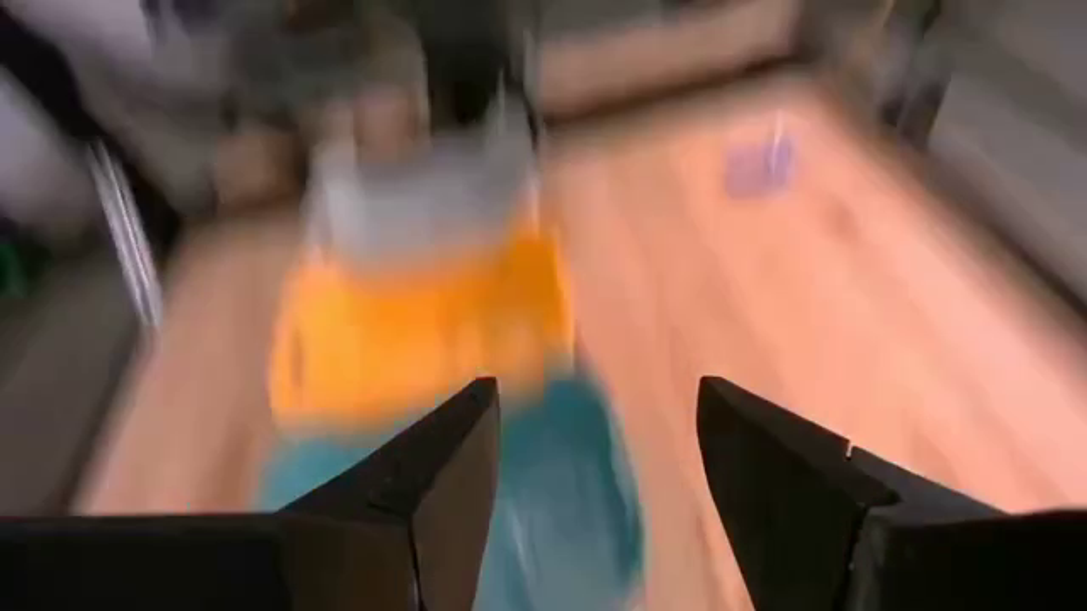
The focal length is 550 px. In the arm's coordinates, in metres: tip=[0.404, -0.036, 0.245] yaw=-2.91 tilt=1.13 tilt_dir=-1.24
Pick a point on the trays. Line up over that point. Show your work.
Trays: at (425, 323)
Where the gripper would land: below the image
Offset right in the image ≈ -0.164 m
Offset up in the image ≈ 0.238 m
Image right, in the arm's axes = (cos(yaw), sin(yaw)) = (cos(-2.91), sin(-2.91)) = (-0.973, -0.230)
Image up, in the arm's axes = (-sin(yaw), cos(yaw)) = (0.230, -0.973)
Move = offset right × image right + offset up × image up = -0.164 × (-0.973, -0.230) + 0.238 × (0.230, -0.973) = (0.214, -0.194) m
New position = tip + move = (0.404, -0.036) + (0.214, -0.194) = (0.618, -0.230) m
Length of the move = √(0.214² + (-0.194)²) = 0.289 m
Lined up before the move (within 0.02 m)? 0.289 ≥ 0.02, so no
